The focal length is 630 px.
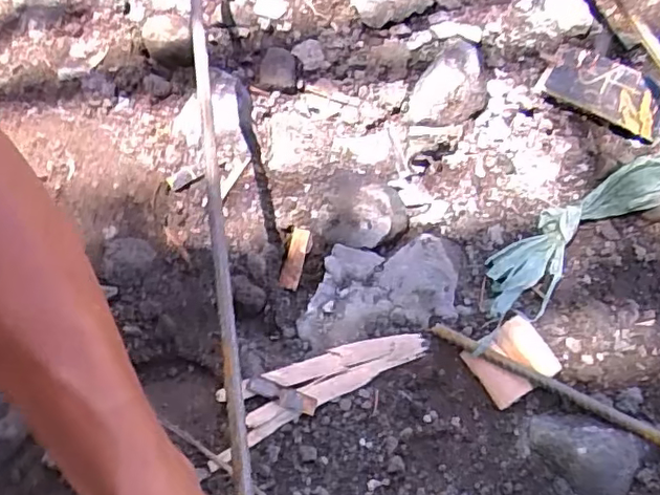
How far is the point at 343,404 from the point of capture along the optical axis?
19.51 inches

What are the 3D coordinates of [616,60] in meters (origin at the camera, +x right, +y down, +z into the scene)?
(0.287, -0.187, 0.630)

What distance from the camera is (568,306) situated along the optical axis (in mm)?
548

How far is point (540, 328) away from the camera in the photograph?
1.773 feet

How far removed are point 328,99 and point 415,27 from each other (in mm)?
133

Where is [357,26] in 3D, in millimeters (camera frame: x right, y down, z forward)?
(29, -230, 657)

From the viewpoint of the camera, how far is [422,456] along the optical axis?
0.483 m

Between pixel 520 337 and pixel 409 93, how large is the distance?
253mm

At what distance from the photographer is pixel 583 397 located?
501 millimetres

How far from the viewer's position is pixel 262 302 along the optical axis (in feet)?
1.722

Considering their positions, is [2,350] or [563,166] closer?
[2,350]

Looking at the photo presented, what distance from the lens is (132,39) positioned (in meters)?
0.631

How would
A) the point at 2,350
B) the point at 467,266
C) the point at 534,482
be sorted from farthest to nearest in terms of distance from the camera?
the point at 467,266, the point at 534,482, the point at 2,350

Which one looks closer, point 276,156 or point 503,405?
point 503,405

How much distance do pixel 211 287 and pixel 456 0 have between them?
401mm

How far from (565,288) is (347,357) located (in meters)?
0.205

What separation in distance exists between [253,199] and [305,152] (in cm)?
6.8

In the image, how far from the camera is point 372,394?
502 mm

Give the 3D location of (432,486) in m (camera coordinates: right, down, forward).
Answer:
(0.077, 0.179, 0.474)

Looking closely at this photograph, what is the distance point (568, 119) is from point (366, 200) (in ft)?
0.762

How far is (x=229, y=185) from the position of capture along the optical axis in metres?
0.566

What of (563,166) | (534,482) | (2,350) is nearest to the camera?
(2,350)

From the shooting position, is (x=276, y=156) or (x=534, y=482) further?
(x=276, y=156)
